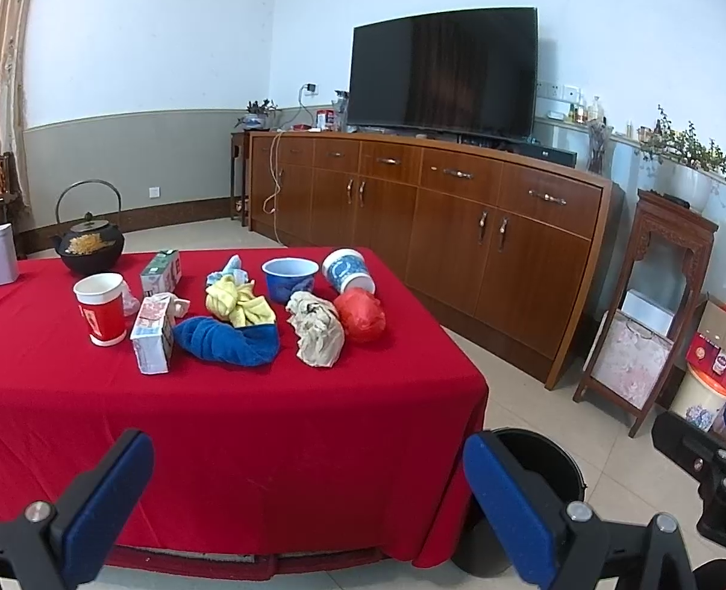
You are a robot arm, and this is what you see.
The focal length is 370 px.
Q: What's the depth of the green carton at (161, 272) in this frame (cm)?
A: 49.6 cm.
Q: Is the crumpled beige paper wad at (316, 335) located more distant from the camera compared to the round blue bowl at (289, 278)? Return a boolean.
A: False
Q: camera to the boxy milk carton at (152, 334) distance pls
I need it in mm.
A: 345 mm.
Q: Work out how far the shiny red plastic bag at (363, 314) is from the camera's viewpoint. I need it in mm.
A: 448 mm.
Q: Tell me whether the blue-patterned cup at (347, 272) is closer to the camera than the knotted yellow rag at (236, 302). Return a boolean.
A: False
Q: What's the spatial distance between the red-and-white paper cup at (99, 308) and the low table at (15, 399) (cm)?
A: 16.2 cm.
